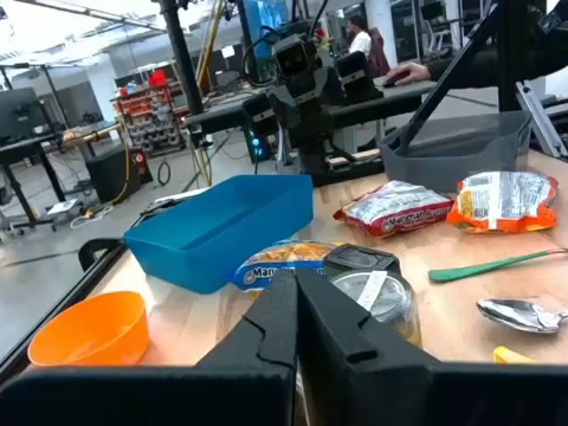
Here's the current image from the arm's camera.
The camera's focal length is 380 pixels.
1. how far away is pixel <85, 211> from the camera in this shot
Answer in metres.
Close to 4.2 metres.
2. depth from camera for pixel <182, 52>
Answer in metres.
1.2 metres, roughly.
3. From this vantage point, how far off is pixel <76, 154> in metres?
4.9 metres.
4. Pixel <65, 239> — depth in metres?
It's 3.6 metres away.
